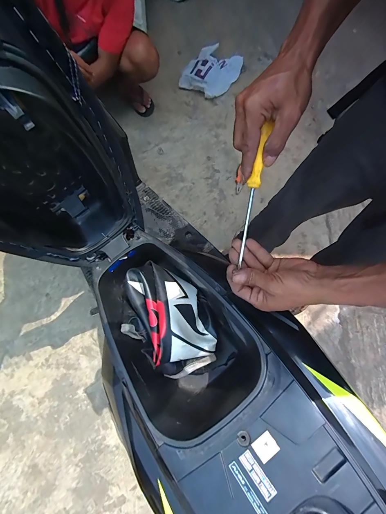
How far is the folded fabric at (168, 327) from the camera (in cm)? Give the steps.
Edge pixels: (168, 270), (169, 378)
Physical size ≈ 22.1 cm
Size in pixels = √((169 - 168)² + (378 - 270)²) = 108 px
Focal length ≈ 250 px
Distance = focal length · physical size / size in pixels = 250 · 22.1 / 108 = 51.2 cm
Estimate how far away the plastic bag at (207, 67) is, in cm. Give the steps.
Edge pixels: (217, 43), (190, 90)
Physical size ≈ 30.3 cm
Size in pixels = √((217 - 190)² + (90 - 43)²) = 54 px
Distance = focal length · physical size / size in pixels = 250 · 30.3 / 54 = 140.3 cm
